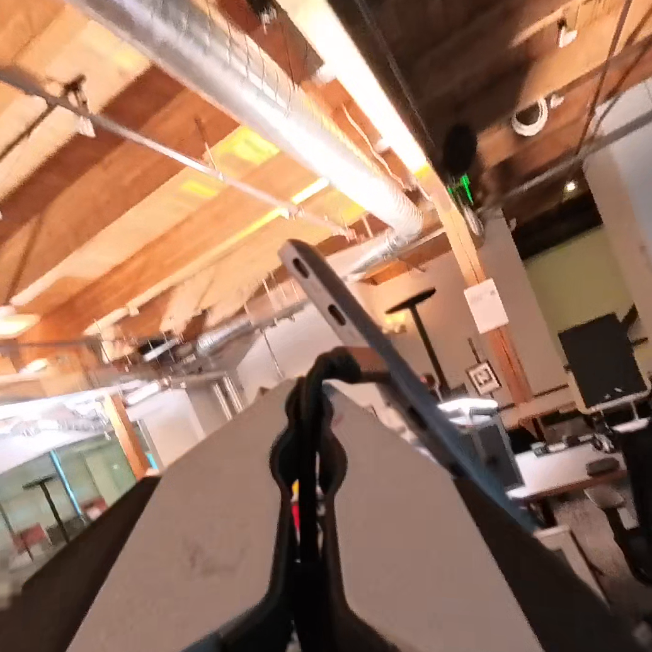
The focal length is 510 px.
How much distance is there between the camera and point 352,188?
355.0cm

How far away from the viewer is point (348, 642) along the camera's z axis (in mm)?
63

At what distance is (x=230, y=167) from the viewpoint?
4314 millimetres

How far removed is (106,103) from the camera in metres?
3.117

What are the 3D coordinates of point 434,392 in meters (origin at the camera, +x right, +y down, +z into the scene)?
(0.869, 0.585, 4.097)

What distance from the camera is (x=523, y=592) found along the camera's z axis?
0.068 metres

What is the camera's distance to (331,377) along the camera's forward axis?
0.130 meters

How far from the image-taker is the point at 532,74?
4.969 meters

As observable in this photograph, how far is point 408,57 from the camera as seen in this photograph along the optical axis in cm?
405.0

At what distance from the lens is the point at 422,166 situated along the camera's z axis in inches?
137.80
